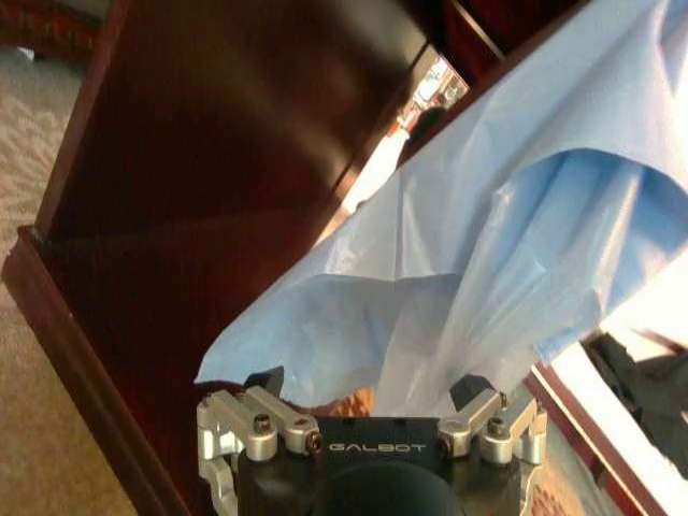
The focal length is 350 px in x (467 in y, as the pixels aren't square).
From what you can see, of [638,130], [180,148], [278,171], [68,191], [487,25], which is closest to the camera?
[638,130]

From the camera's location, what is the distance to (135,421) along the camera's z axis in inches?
16.89

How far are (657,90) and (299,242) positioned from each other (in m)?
0.887

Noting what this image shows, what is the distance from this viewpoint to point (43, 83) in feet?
2.400

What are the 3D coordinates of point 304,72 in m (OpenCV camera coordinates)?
(-0.089, -0.284, 0.704)

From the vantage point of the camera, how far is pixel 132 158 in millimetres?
493

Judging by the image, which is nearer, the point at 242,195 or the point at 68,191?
the point at 68,191

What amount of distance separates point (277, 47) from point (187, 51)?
17.5cm

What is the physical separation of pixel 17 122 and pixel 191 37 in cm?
44.5

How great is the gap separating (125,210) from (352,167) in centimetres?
87.6

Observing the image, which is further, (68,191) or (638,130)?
(68,191)

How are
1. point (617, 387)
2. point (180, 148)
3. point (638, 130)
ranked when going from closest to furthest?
point (638, 130) < point (180, 148) < point (617, 387)

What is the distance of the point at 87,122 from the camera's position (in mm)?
413

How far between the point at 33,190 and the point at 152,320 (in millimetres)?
292

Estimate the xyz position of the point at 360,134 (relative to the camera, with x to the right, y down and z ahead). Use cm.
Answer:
(4.0, -32.2, 119.4)

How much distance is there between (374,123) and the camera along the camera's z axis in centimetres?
123.5

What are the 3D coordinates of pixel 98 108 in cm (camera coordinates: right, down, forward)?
(-29.6, -13.5, 41.1)

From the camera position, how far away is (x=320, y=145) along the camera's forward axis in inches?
38.79

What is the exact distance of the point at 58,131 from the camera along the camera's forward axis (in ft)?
2.265

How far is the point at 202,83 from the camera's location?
510 millimetres

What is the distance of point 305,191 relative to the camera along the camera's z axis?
110.4 cm

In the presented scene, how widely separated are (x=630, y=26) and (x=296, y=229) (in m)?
0.891

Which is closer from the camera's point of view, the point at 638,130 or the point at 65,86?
the point at 638,130
